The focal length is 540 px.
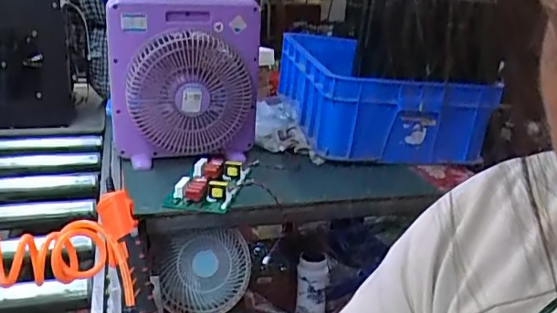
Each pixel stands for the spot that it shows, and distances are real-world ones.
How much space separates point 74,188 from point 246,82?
44.0cm

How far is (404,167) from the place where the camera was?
3.936 ft

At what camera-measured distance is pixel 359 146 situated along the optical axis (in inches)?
47.17

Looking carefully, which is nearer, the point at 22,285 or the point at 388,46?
the point at 22,285

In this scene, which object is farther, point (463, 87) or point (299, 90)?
point (299, 90)

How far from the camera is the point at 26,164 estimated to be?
120.3 cm

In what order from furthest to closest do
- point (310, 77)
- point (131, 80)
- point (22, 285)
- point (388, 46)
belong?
point (310, 77)
point (388, 46)
point (131, 80)
point (22, 285)

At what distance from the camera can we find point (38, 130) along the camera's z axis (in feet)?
4.473

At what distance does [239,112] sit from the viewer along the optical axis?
3.777 feet

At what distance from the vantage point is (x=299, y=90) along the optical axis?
1415 mm

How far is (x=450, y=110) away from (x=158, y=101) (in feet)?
2.080

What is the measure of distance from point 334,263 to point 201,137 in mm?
491

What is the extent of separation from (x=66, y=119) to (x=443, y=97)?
3.196 ft

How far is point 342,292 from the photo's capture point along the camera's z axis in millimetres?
1377

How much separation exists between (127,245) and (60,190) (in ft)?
1.677

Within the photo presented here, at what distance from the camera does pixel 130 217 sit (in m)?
0.737

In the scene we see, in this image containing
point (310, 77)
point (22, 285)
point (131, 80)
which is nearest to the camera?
point (22, 285)

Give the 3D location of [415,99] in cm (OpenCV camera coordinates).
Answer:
(29.8, -12.4, 117.7)

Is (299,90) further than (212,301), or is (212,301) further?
(299,90)

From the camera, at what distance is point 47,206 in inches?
39.96

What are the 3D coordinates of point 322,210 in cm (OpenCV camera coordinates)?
(8.6, 10.5, 104.7)

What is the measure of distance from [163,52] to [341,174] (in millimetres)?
437

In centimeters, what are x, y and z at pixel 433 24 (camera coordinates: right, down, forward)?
(32.3, -27.7, 112.7)
